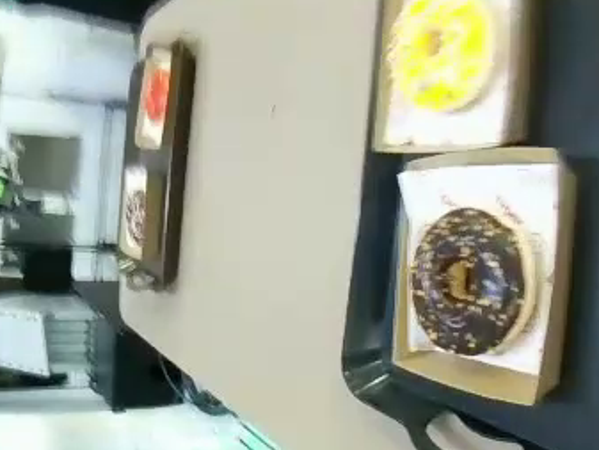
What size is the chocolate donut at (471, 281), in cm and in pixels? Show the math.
Real span ≈ 9.0 cm
Opposite edges: (462, 354), (472, 209)
Span in the image = √((472 − 462)² + (354 − 209)²) = 145 px
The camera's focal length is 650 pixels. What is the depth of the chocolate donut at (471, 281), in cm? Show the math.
Depth = focal length × real span ÷ span in the image = 650 × 9.0 ÷ 145 = 40.3 cm
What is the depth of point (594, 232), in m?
0.33
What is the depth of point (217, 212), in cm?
82.6
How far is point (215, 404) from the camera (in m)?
1.16
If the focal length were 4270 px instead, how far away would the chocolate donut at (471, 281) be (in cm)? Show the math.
Depth = focal length × real span ÷ span in the image = 4270 × 9.0 ÷ 145 = 265.0 cm
